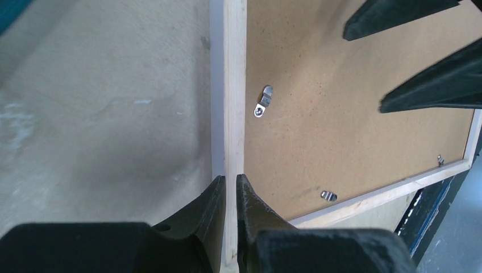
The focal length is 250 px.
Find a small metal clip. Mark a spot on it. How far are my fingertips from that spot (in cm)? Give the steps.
Where the fingertips would meet: at (231, 180), depth ≈ 14.8 cm
Small metal clip: at (265, 100), depth ≈ 17.4 cm
Forward = object depth − fingertip depth = 17.4 − 14.8 = 2.6 cm
Right of the fingertips ≈ 2.2 cm
Down from the fingertips ≈ -5.2 cm
Total distance = √(forward² + right² + down²) = √(2.6² + 2.2² + (-5.2)²) = 6.2 cm
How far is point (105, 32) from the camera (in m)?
0.125
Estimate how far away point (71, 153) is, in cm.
12.9
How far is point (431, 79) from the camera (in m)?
0.110
